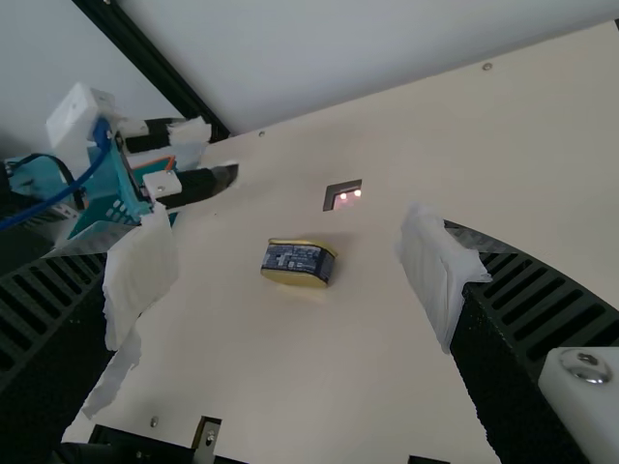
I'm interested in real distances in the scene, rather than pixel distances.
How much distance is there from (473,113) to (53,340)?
583 mm

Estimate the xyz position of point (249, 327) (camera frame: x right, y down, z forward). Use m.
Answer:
(-0.089, 0.138, 0.549)

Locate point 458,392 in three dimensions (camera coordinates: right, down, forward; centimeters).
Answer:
(14.7, 16.0, 37.4)

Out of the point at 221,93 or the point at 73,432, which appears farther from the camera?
the point at 221,93

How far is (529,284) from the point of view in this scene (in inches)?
3.18

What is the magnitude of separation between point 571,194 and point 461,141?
6.31 inches

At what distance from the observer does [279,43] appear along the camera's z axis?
27.20 inches

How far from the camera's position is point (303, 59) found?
0.706 m

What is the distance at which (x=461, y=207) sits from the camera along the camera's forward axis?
0.477 metres

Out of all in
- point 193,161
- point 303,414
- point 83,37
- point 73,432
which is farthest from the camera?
point 193,161

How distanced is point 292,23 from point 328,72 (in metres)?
0.109

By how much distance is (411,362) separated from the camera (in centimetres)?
41.1

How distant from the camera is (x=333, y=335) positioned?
0.475 metres

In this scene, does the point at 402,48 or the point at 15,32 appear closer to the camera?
the point at 402,48

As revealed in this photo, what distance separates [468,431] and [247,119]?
734mm

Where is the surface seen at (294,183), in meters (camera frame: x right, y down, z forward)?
(-0.028, -0.084, 0.664)

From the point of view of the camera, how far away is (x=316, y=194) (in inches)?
24.40

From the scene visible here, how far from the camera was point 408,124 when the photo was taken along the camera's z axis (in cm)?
59.8

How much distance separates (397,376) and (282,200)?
13.83 inches

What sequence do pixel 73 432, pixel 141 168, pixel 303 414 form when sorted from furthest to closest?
pixel 141 168
pixel 73 432
pixel 303 414

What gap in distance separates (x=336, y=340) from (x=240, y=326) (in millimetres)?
161

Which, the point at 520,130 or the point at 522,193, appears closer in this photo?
the point at 522,193

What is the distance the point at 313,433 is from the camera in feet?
1.390
